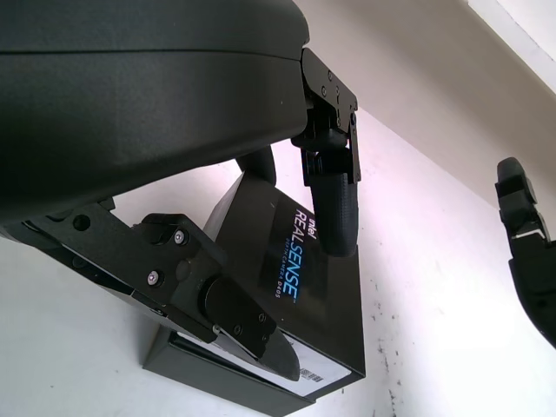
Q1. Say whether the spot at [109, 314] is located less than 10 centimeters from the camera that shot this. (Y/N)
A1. N

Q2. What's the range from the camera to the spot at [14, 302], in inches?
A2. 6.6 inches from the camera.

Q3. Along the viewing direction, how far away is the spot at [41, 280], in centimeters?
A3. Around 18.0 centimeters.

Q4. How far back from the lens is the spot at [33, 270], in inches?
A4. Approximately 7.1 inches.

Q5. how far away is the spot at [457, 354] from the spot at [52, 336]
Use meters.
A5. That's roughly 0.395 meters.

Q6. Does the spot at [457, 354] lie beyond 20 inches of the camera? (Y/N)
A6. N

